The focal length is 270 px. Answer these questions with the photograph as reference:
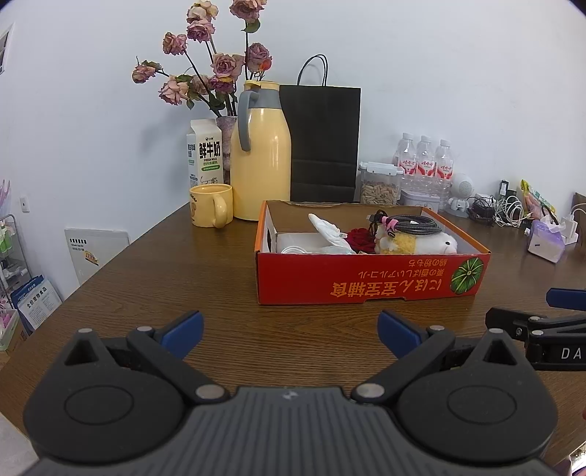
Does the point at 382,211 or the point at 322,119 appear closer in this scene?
the point at 382,211

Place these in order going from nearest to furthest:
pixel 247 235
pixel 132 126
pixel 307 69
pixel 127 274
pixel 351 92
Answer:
pixel 127 274 < pixel 247 235 < pixel 351 92 < pixel 307 69 < pixel 132 126

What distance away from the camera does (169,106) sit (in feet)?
2.442

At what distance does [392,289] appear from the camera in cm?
32.4

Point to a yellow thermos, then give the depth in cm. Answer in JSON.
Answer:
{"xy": [262, 157], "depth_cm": 54.9}

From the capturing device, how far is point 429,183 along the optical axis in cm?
72.3

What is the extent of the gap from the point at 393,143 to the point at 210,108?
53.2 cm

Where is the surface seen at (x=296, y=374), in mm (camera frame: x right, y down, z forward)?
(5, 119, 231)

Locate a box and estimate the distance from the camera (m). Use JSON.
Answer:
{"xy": [369, 280], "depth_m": 0.315}

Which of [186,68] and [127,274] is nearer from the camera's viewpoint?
[127,274]

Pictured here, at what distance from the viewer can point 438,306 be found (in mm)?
323

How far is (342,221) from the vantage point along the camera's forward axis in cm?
52.2

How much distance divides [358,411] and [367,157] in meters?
0.806

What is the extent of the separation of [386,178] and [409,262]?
1.354 feet

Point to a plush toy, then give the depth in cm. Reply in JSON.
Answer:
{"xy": [418, 245], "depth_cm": 35.0}

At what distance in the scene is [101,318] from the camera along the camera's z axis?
27.4cm

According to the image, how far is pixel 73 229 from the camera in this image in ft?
3.111

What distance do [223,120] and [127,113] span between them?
1.448 feet

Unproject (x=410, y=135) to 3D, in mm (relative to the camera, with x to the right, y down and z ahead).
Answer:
(345, -319, 697)

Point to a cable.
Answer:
[411,224]

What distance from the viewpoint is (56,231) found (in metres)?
0.970
